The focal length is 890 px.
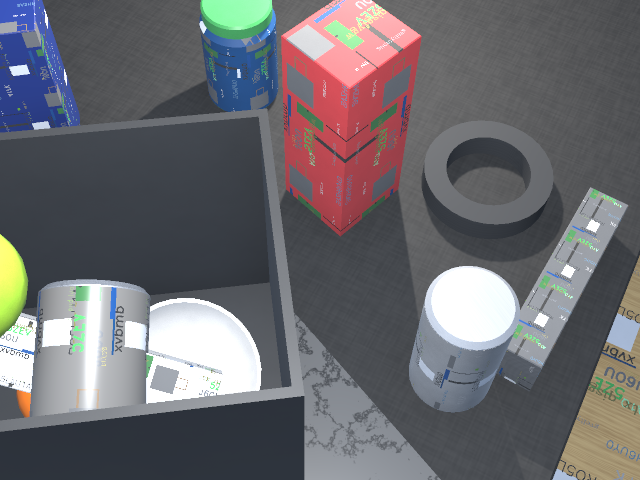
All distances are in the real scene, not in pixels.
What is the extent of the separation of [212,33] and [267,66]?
0.06 m

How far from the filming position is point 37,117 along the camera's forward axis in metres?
0.76

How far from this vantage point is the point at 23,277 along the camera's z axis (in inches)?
21.23

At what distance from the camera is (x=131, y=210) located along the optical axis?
2.102 ft

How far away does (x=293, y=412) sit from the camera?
48.8 cm

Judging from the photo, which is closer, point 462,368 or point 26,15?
point 462,368

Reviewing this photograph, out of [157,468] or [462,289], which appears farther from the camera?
[462,289]

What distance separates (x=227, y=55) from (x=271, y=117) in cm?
9.2

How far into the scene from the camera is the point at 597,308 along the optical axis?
0.75m

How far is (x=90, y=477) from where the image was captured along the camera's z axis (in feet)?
1.75

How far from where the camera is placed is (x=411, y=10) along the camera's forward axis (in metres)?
0.94

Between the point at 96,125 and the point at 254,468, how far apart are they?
0.787 feet

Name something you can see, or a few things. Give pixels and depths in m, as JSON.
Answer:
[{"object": "can", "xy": [89, 346], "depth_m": 0.558}]

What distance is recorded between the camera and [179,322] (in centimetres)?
67.3

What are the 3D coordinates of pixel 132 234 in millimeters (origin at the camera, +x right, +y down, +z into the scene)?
(-141, -4, 667)

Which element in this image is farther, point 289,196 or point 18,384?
point 289,196

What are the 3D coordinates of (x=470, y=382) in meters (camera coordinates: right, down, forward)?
(0.110, 0.104, 0.646)

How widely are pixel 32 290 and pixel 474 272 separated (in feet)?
1.16
